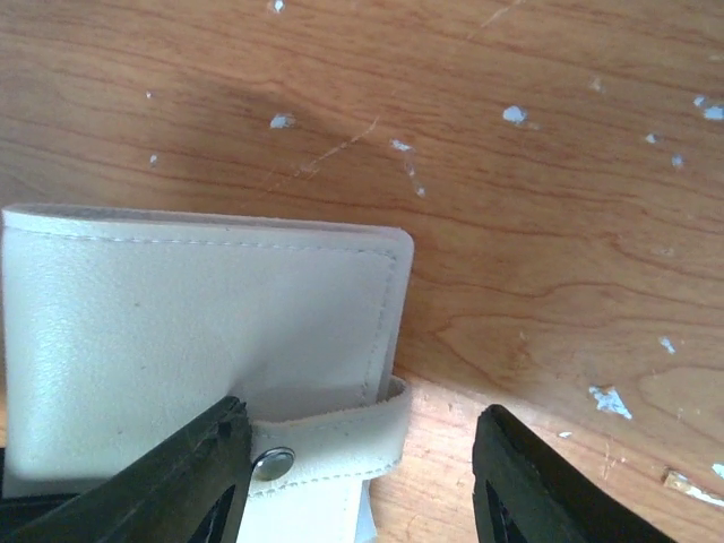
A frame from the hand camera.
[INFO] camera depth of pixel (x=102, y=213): 8.1 cm.
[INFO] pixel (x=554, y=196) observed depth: 10.4 cm.
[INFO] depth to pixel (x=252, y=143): 11.6 cm.
